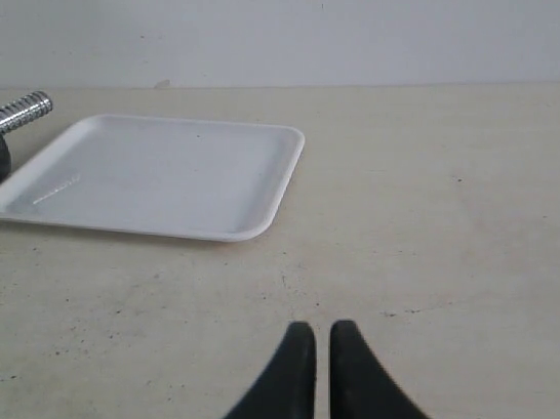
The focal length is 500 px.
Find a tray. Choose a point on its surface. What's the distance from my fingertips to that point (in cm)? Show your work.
Where the fingertips would meet: at (324, 354), depth ≈ 12.0 cm
Tray: at (169, 177), depth ≈ 49.1 cm
Forward = object depth - fingertip depth = 49.1 - 12.0 = 37.1 cm
Right of the fingertips ≈ -15.1 cm
Down from the fingertips ≈ -7.3 cm
Straight-line distance = √(forward² + right² + down²) = √(37.1² + (-15.1)² + (-7.3)²) = 40.7 cm
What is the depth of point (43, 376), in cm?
31.1
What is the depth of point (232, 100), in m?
0.636
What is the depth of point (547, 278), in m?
0.373
